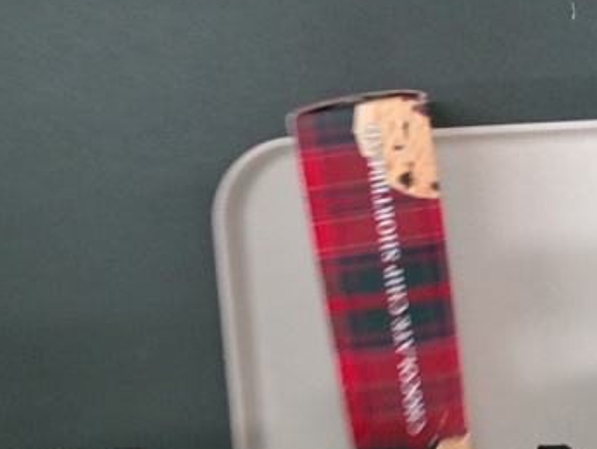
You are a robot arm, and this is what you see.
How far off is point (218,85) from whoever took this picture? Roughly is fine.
Approx. 276 millimeters.
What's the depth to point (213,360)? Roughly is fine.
Approx. 289 millimeters.
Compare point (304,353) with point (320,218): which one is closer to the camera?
Point (320,218).
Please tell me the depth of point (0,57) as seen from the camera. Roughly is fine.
Approx. 287 millimeters.
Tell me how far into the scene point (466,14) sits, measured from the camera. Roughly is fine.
Approx. 260 millimeters.
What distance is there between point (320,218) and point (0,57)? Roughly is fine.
Approx. 169 millimeters.
